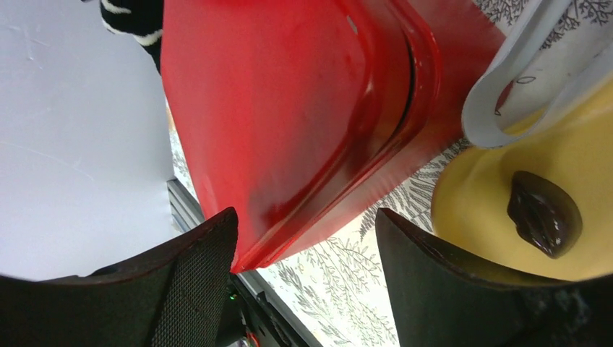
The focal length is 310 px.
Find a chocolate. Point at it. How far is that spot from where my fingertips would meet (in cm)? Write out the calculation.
Where the fingertips would meet: pixel (307, 215), depth ≈ 14.9 cm
Chocolate: pixel (543, 213), depth ≈ 10.7 cm
Forward = object depth − fingertip depth = 10.7 − 14.9 = -4.2 cm
Right of the fingertips ≈ 8.2 cm
Down from the fingertips ≈ -0.6 cm
Straight-line distance = √(forward² + right² + down²) = √((-4.2)² + 8.2² + (-0.6)²) = 9.2 cm
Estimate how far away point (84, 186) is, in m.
0.51
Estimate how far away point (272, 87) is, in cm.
11.7
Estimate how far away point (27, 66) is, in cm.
40.9
